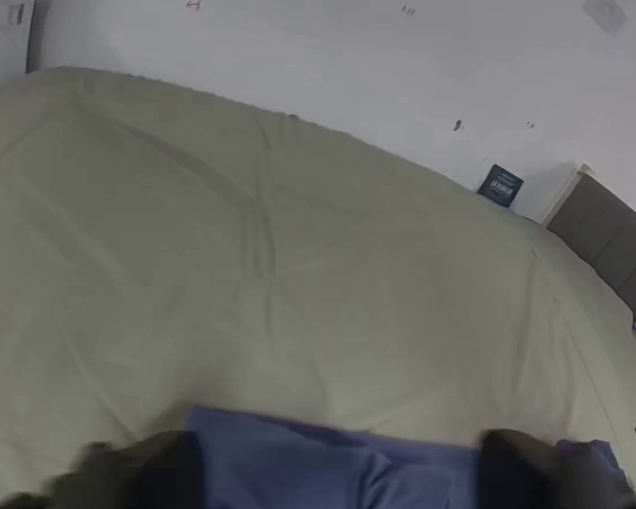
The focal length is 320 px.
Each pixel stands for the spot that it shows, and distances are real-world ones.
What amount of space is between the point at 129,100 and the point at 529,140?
4.356 feet

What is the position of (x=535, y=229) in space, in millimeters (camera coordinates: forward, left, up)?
(995, -777, 109)

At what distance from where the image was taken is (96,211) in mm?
315

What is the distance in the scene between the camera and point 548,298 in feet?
1.882

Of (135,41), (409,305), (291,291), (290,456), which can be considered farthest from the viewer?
(135,41)

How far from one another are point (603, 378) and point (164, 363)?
2.345 ft

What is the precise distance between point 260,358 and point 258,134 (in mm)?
557

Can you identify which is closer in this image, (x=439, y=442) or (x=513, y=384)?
(x=439, y=442)

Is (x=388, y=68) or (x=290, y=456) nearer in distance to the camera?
(x=290, y=456)

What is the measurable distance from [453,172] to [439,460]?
1.136m

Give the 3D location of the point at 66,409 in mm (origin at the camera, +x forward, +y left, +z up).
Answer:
(163, 177, -100)

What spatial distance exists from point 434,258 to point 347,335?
26.1cm

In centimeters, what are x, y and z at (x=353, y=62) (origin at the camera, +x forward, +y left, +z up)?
(93.5, -10.5, 62.4)

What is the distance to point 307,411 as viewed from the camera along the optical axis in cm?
23.2

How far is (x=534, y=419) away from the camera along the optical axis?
299mm

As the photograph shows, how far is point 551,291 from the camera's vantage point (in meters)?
0.612

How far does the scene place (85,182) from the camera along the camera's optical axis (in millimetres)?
345

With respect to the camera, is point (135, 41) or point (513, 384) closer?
point (513, 384)

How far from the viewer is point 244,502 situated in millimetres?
152

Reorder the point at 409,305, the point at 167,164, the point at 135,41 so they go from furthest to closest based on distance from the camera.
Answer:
the point at 135,41
the point at 167,164
the point at 409,305

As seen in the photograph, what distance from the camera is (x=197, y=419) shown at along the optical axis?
192 millimetres

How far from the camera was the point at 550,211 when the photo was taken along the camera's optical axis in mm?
1176

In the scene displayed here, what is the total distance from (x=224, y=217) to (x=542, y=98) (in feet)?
4.053
